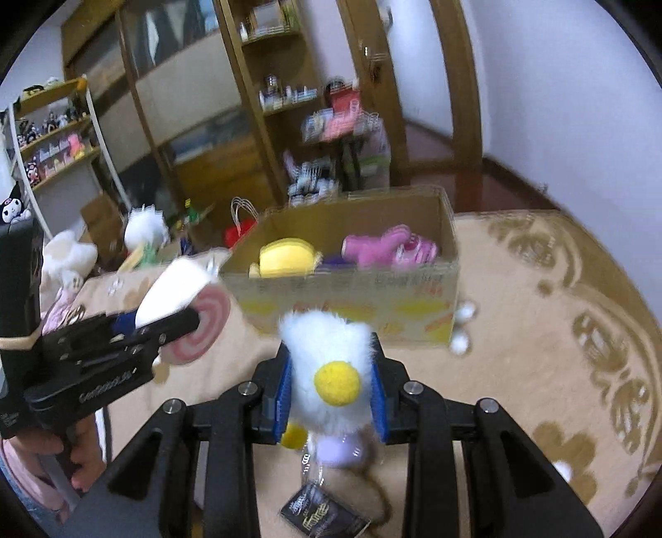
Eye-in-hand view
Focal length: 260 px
1. Is it the yellow pompom @ (331, 373) or point (272, 200) that's farther from the camera?
point (272, 200)
2. what depth is point (358, 169) at
No need to be exact.
1244 millimetres
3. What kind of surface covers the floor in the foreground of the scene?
The floor is covered by a beige carpet with a brown floral pattern.
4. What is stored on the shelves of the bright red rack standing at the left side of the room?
The rack at the left is not bright red; it has white supports and wooden shelves, which hold small figures and toys.
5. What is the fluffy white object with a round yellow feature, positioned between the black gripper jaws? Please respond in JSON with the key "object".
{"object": "plush toy"}
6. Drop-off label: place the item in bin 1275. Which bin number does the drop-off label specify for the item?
The label specifies bin 1275.
7. What's the depth of point (161, 139) in this frame? No need to be exact.
1119 millimetres
